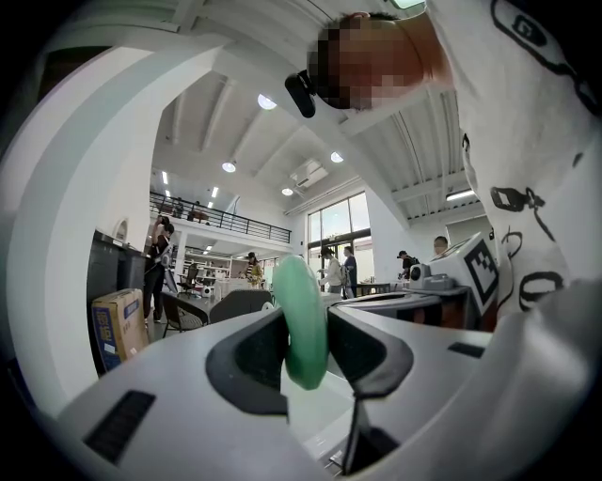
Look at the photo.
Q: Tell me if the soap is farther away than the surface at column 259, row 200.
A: no
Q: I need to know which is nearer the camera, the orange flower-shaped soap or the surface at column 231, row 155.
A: not visible
